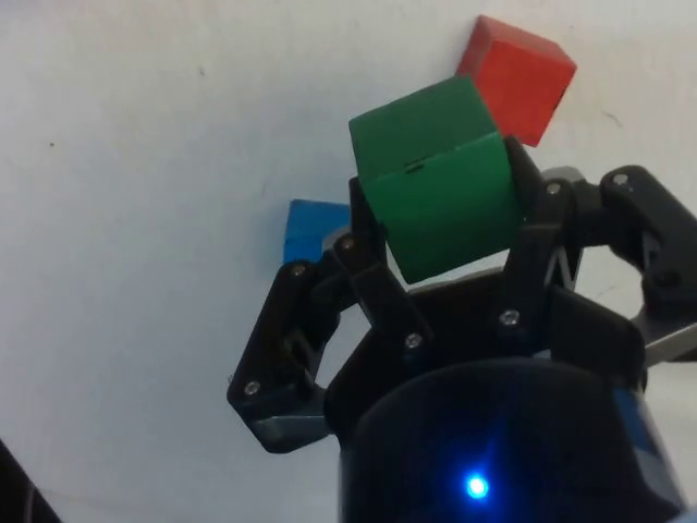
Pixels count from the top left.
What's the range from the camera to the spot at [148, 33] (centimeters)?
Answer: About 39.4 centimeters.
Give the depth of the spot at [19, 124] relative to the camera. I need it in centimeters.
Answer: About 42.5 centimeters.
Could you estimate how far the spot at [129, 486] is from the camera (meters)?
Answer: About 0.619 meters.
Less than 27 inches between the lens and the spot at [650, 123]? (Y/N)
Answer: Y.
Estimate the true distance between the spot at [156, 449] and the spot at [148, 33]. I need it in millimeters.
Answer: About 362 millimeters.
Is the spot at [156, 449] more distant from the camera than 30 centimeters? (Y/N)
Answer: Y.
